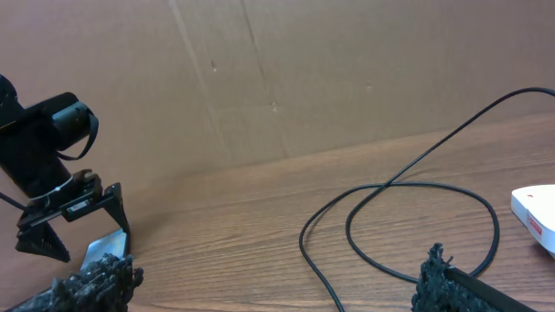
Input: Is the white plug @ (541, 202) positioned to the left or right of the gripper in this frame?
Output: Right, that's it.
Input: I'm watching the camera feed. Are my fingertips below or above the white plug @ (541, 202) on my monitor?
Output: The fingertips appear below the white plug @ (541, 202) in the camera image.
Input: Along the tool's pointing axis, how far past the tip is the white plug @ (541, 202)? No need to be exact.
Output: It's 18 centimetres.
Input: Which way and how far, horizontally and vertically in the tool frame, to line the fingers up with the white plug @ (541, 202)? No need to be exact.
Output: Move the gripper 26 centimetres right and 9 centimetres down.
